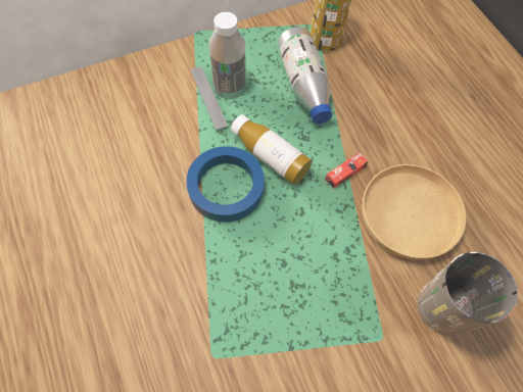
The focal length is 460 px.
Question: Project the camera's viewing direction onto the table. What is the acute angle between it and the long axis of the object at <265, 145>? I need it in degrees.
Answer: 51 degrees

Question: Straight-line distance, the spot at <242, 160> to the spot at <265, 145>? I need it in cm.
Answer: 4cm

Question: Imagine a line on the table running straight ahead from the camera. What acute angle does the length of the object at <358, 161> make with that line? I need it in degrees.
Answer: 51 degrees

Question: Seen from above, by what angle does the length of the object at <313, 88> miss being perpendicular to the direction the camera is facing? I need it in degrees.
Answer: 76 degrees

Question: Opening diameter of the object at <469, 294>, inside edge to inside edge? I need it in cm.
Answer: 7cm

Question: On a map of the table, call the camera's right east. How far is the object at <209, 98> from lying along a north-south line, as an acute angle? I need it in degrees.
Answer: 24 degrees

